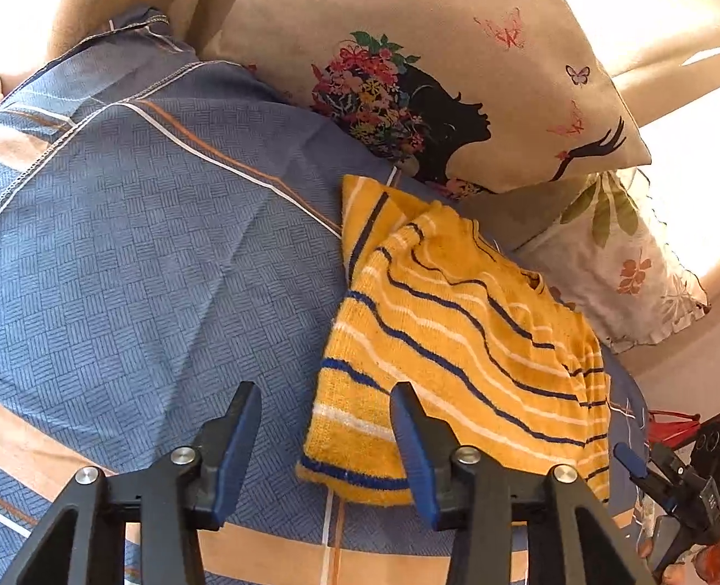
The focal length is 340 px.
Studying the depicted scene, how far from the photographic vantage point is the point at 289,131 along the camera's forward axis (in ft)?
0.806

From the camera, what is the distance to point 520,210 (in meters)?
0.430

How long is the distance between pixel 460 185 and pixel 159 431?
34.9 centimetres

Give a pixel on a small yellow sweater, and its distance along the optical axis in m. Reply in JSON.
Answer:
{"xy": [460, 349], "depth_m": 0.192}

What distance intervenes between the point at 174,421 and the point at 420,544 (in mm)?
148

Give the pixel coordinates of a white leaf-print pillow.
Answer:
[619,267]

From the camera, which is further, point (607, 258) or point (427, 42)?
point (607, 258)

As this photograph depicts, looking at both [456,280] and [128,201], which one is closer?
[128,201]

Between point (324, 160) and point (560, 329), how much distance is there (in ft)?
0.919

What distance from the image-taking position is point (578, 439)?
0.230 meters

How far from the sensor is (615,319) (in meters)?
0.482

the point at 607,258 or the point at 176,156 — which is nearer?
the point at 176,156

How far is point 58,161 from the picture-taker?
12.4 centimetres

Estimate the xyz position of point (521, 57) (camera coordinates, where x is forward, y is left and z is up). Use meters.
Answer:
(0.183, -0.123, 0.171)

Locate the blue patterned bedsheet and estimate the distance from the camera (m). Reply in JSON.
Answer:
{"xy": [119, 239], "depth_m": 0.138}

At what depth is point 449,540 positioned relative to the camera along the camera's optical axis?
162 millimetres

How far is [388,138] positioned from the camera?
289 mm

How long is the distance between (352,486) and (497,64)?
0.904 feet

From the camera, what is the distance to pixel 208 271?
0.162 metres

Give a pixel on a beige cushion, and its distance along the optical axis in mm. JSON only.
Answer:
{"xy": [438, 69], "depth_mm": 209}

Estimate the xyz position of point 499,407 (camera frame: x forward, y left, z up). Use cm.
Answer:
(20.2, -9.4, -7.5)
